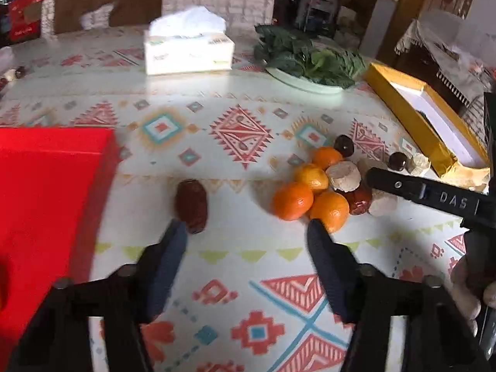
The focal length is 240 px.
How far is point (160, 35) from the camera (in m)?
0.317
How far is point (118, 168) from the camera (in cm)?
21.0
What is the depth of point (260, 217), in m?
0.203
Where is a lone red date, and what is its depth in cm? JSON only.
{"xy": [190, 205], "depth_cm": 17.5}
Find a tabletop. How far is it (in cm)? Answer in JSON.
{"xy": [248, 286], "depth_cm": 15.9}
